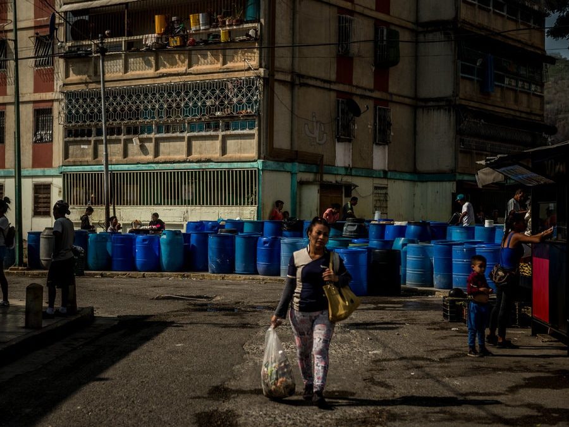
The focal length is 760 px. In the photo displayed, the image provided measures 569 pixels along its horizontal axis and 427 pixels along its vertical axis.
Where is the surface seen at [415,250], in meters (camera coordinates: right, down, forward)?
(2.83, 0.81, 16.52)

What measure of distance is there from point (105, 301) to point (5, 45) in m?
21.2

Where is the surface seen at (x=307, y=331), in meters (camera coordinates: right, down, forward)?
(0.21, 1.05, 6.79)

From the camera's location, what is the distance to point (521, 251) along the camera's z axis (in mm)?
9721

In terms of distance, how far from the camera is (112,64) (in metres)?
28.8

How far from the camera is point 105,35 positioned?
29.5 meters

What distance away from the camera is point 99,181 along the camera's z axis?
2913 centimetres

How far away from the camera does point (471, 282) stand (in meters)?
9.02

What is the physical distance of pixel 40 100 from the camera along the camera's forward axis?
30872mm

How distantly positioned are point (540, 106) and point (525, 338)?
30412 mm

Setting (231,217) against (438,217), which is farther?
(438,217)

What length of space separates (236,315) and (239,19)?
16.5m

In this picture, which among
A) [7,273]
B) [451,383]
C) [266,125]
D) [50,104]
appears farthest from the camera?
[50,104]

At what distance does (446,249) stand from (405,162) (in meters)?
17.0

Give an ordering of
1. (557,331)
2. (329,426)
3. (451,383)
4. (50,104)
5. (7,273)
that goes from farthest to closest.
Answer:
(50,104) > (7,273) > (557,331) > (451,383) > (329,426)

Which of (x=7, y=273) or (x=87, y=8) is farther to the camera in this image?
(x=87, y=8)

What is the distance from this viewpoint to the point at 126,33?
1121 inches

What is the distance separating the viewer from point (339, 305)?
6633 mm

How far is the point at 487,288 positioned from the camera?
29.3 feet

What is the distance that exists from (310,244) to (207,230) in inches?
643

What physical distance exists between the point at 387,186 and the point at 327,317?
82.0ft

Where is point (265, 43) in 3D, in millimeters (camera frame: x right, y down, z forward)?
(-641, -5838, 26121)
